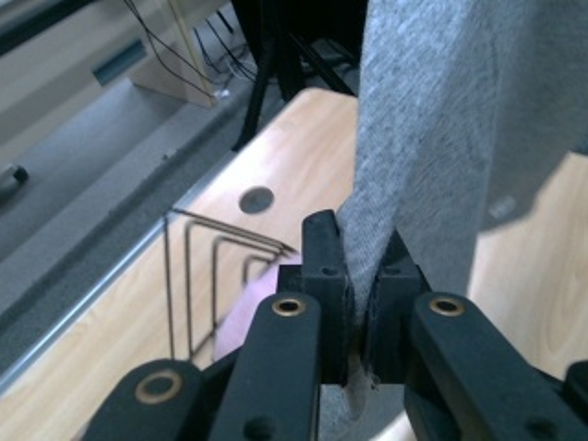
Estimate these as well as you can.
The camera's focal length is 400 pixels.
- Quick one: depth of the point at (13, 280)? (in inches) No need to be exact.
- Around 53 inches
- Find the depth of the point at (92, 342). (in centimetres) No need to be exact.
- Around 47 centimetres
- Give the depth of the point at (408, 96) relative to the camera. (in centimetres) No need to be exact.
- Around 8 centimetres
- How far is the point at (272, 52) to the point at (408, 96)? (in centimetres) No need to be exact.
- Around 149 centimetres
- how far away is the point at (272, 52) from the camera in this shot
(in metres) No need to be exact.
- Around 1.45 metres
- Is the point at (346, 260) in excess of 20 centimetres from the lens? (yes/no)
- No
